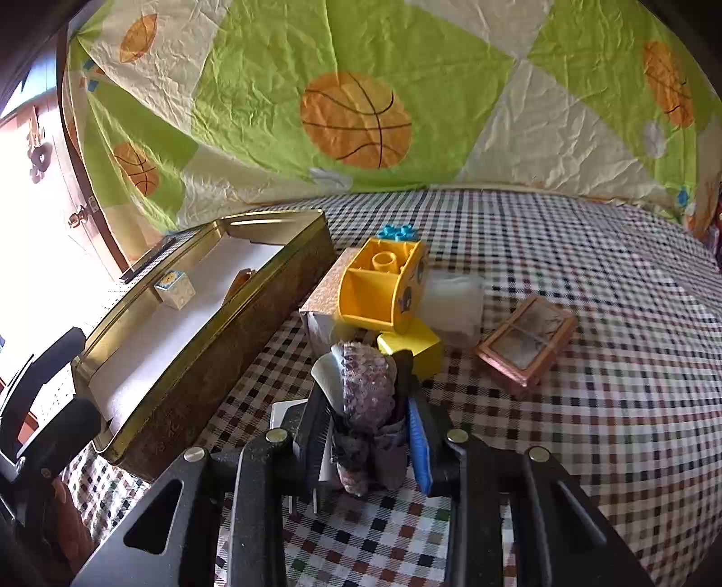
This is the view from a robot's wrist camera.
the point at column 252, row 89 vs the point at column 351, row 395 depth delta (centimetres) ... 20
the point at column 426, row 372 vs the point at column 383, row 377 depth delta (centimetres) ... 5
the point at column 197, row 291 vs the point at column 521, row 364 depth delta (centimetres) ... 15
measured depth of the point at column 574, row 366 (centimetres) ... 14
